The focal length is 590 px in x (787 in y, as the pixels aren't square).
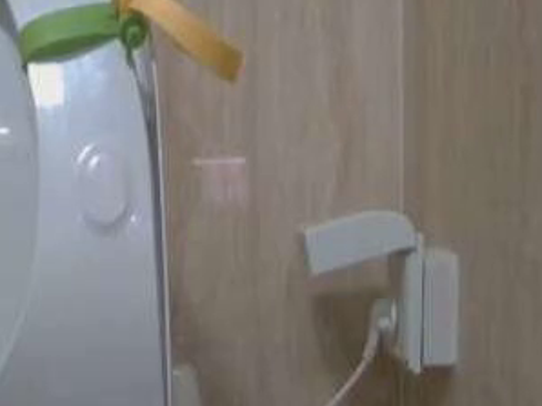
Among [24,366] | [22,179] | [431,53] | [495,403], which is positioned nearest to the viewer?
[24,366]

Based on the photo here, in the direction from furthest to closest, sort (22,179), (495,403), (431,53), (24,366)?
1. (431,53)
2. (495,403)
3. (22,179)
4. (24,366)

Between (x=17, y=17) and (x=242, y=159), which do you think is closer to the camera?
(x=17, y=17)

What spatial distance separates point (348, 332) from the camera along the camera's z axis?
0.799 m

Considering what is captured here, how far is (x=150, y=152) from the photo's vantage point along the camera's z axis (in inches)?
16.40

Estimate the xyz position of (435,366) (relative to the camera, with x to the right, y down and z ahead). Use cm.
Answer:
(18.6, 14.3, 72.1)

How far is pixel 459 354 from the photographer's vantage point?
668mm

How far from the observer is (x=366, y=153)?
32.05 inches

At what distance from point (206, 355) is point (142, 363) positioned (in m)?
0.387

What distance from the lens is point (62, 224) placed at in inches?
15.53

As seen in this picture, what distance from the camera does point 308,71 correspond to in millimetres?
808

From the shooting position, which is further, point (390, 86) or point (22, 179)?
point (390, 86)

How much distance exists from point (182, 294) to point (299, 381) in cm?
17.5

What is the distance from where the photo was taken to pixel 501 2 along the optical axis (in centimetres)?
59.6

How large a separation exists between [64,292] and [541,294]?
38.3cm

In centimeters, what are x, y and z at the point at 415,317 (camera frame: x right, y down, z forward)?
(15.1, 9.3, 66.9)

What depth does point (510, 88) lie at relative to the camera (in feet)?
1.893

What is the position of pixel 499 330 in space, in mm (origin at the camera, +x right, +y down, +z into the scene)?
(207, 90, 589)

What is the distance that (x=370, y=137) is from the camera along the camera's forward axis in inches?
32.11

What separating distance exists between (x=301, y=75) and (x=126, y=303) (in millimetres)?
470

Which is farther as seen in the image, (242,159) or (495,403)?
(242,159)

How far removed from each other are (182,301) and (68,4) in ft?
1.265

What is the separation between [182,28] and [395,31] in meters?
0.470
